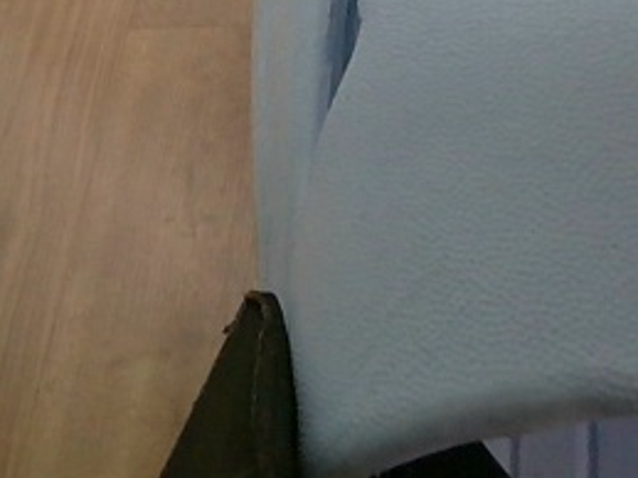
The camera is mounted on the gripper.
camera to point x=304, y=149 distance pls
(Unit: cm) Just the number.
8.8
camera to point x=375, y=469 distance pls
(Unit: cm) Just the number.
7.4
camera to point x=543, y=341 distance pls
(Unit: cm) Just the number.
6.8
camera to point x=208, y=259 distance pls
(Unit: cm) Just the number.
62.7
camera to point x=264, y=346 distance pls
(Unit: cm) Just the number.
7.6
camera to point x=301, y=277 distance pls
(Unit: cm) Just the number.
8.2
